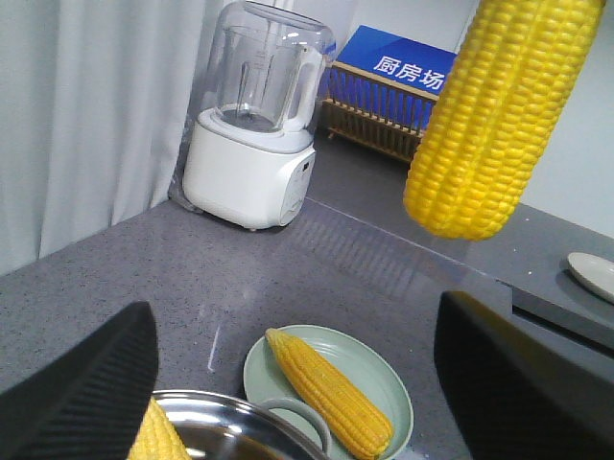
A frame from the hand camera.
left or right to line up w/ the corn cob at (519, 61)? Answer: right
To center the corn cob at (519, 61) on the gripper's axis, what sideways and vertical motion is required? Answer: right by 0.076 m; up by 0.060 m
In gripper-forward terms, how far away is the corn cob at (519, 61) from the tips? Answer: about 0.064 m
